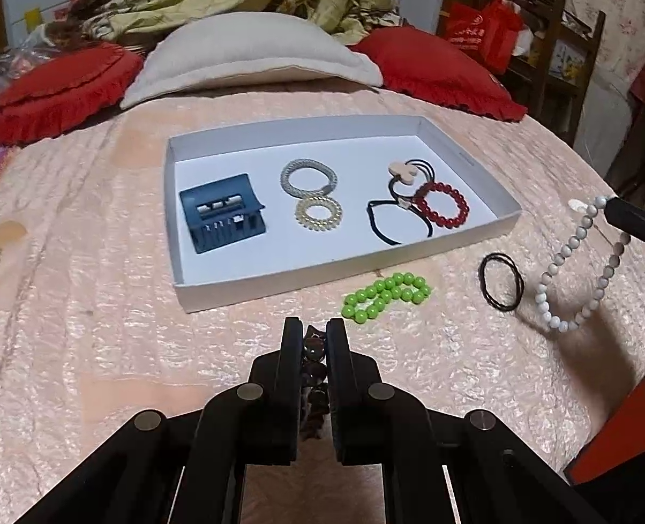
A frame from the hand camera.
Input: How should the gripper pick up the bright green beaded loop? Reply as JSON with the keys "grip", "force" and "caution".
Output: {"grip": "close the jaws across one strand of beads", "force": "light", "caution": "lift slowly so the beads don't slip out or pull at the cloth underneath"}
Input: I need the actual distance from the white tray near <187, 291> to the black elastic near <501, 281>, not the on-screen one. Measure in centimetres. Roughly is fine.
Output: 26 centimeters
Input: Please compare the spot at <142, 151> and the spot at <567, 73> and say which is nearer to the camera.
Output: the spot at <142, 151>
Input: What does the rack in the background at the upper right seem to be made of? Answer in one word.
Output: Wood
Input: Is it the white tray near <187, 291> or the black elastic near <501, 281> that's farther from the camera?
Output: the black elastic
Input: Is the peach bedspread near <100, 329> set back farther from the camera than the blue hair clip near <222, 214>? Write 1 for yes and 0 for no.
Output: 0
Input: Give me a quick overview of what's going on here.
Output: Hair accessories and beaded bracelets are being handled on a bed, with some in a shallow open box and others lying on the cover. One black gripper in the foreground holds a dark beaded item, and a black tip at the right holds a loop of pale beads. Pillows and cushions sit behind the box, with folded fabric and a wooden rack further back.
